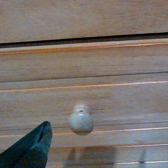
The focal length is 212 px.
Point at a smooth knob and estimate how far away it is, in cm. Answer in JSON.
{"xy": [80, 121], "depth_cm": 19.7}
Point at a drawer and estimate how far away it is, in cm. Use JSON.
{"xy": [158, 100], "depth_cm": 20.0}
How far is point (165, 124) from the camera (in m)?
0.226
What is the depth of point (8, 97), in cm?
19.6
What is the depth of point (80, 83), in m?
0.186
